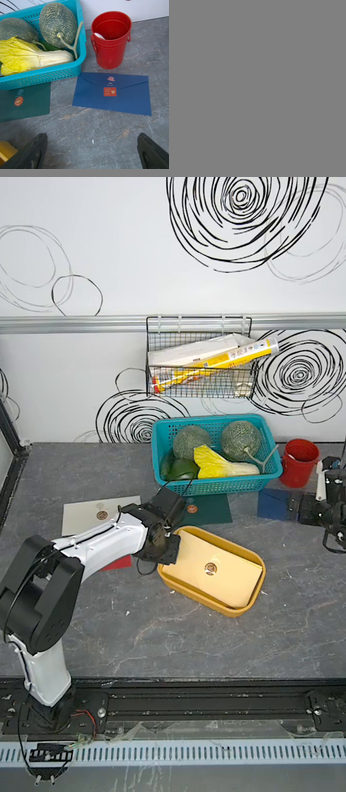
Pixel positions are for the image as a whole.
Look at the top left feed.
**Question:** Please estimate how far the navy envelope @ (111, 95) lies ahead of the gripper tips along its pointing axis.
**Answer:** 17.5 centimeters

**Question:** Please report the left/right offset of the navy envelope @ (111, 95) from the gripper.
**Answer:** Right 5.7 centimeters

